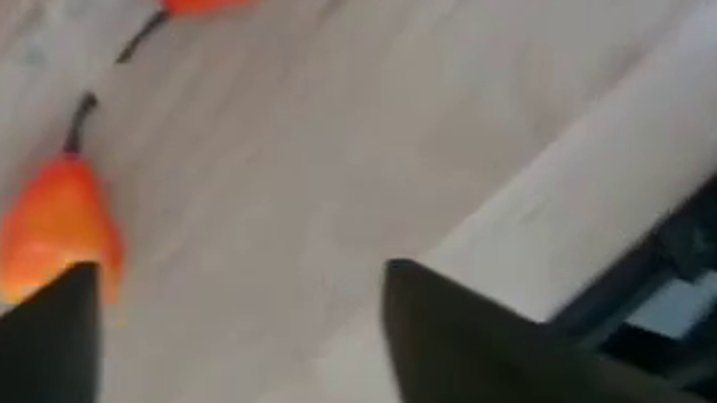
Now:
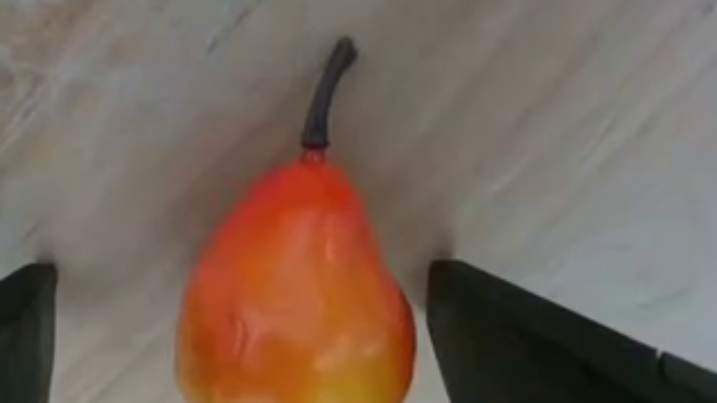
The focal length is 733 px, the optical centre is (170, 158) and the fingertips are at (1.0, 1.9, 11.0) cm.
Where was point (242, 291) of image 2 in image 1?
[30, 231]
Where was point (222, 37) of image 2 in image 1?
[23, 88]
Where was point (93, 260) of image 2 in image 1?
out of view
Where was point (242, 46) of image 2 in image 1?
[35, 94]
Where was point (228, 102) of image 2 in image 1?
[26, 126]
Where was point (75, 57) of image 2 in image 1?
out of view
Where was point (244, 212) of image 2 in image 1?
[30, 182]
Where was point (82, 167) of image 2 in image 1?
out of view
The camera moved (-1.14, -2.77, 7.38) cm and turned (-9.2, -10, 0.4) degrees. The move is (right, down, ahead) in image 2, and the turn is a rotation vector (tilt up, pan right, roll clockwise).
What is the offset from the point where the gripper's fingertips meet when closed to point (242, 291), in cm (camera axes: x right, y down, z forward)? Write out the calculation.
Match in image 1: (30, 231)
Lens distortion: small
Without the rotation = (30, 231) rotated by (9.2, 10, -0.4) degrees = (160, 113)
Parallax in y = 113 - 291 = -178 px
Pixels from centre = 113 - 158 = -45 px
Depth = (focal length * move down - pixels from centre * move ahead) / parallax = (733 * (-2.77) - (-45) * 7.38) / (-178) = (-2030.41 - (-332.1)) / (-178) = -1698.31 / (-178) = 9.5 cm
Right of the camera = (x - centre x) * depth / focal length = (242 - 170) * 9.5 / 733 = 0.9 cm
Down from the camera = (y - centre y) * depth / focal length = (291 - 158) * 9.5 / 733 = 1.7 cm
Offset = (right, down, depth) - fingertips = (0.9, 1.7, 9.5) - (1.0, 1.9, 11.0) = (-0.1, -0.2, -1.5) cm
Between the fingers? yes
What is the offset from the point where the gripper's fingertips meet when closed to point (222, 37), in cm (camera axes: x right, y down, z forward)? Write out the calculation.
Match in image 1: (23, 88)
Lens distortion: small
Without the rotation = (23, 88) rotated by (9.2, 10, -0.4) degrees = (150, -31)
Parallax in x = 150 - 222 = -72 px
Pixels from centre = 150 - 170 = -20 px
Depth = (focal length * move right - pixels from centre * move ahead) / parallax = (733 * (-1.14) - (-20) * 7.38) / (-72) = (-835.62 - (-147.6)) / (-72) = -688.02 / (-72) = 9.6 cm
Right of the camera = (x - centre x) * depth / focal length = (222 - 170) * 9.6 / 733 = 0.7 cm
Down from the camera = (y - centre y) * depth / focal length = (37 - 158) * 9.6 / 733 = -1.6 cm
Offset = (right, down, depth) - fingertips = (0.7, -1.6, 9.6) - (1.0, 1.9, 11.0) = (-0.3, -3.5, -1.4) cm
Between the fingers? no
